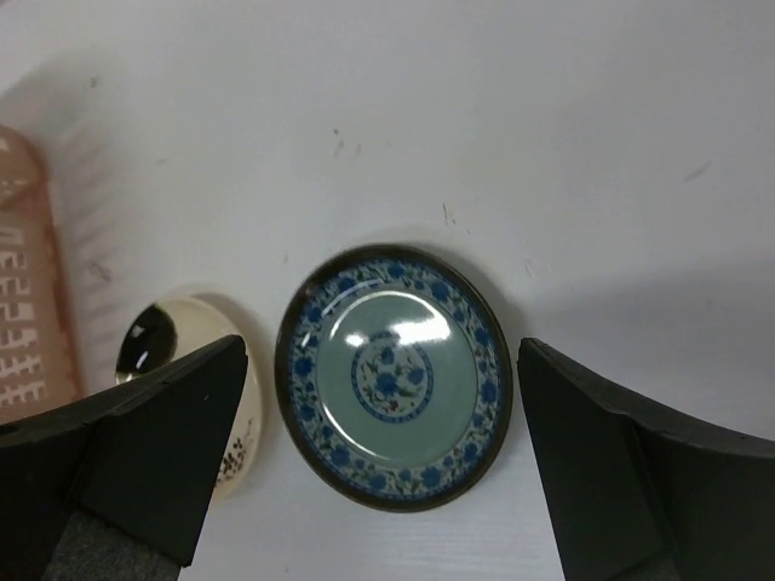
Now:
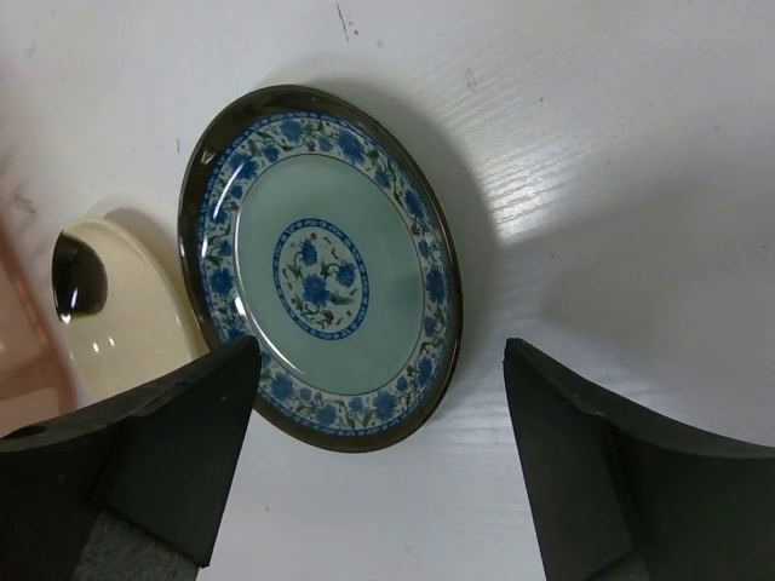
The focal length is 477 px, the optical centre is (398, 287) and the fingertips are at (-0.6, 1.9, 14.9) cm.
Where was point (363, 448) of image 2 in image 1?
[410, 509]
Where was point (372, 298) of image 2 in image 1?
[434, 395]
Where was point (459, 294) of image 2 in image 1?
[510, 401]
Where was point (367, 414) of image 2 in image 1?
[415, 483]
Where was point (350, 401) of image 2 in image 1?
[400, 472]
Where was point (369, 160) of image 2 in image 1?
[452, 302]
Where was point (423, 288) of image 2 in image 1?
[477, 393]
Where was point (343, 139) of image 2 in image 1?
[435, 285]
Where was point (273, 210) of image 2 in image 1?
[364, 321]
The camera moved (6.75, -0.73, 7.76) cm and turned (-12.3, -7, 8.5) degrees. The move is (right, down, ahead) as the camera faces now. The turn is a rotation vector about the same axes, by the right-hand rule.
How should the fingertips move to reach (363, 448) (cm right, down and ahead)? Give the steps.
Same point in image 1: (410, 509)
Lens distortion: small
With the camera's turn undone = (410, 509) rotated by (12.3, 7, -8.5) degrees = (490, 388)
Disparity in x = 490 − 363 = 127 px
Pixels from centre = 490 − 398 = 92 px
Depth = (focal length × move right − pixels from centre × move ahead) / disparity = (477 × 6.75 − 92 × 7.76) / 127 = (3219.75 − 713.92) / 127 = 2505.83 / 127 = 19.7 cm
Right of the camera = (x − centre x) × depth / focal length = (363 − 398) × 19.7 / 477 = -1.4 cm
Down from the camera = (y − centre y) × depth / focal length = (448 − 287) × 19.7 / 477 = 6.6 cm
From the fingertips = (right, down, depth) − fingertips = (-1.4, 6.6, 19.7) − (-0.6, 1.9, 14.9) = (-0.8, 4.7, 4.8) cm
Would closing now pinch that exact spot? no
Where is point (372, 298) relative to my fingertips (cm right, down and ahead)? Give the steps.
Same point in image 1: (434, 395)
Lens distortion: small
With the camera's turn undone = (434, 395) rotated by (12.3, 7, -8.5) degrees = (500, 281)
Disparity in x = 500 − 372 = 128 px
Pixels from centre = 500 − 398 = 102 px
Depth = (focal length × move right − pixels from centre × move ahead) / disparity = (477 × 6.75 − 102 × 7.76) / 128 = (3219.75 − 791.52) / 128 = 2428.23 / 128 = 19.0 cm
Right of the camera = (x − centre x) × depth / focal length = (372 − 398) × 19.0 / 477 = -1.0 cm
Down from the camera = (y − centre y) × depth / focal length = (298 − 287) × 19.0 / 477 = 0.4 cm
From the fingertips = (right, down, depth) − fingertips = (-1.0, 0.4, 19.0) − (-0.6, 1.9, 14.9) = (-0.4, -1.5, 4.1) cm
Would closing now pinch that exact spot? no
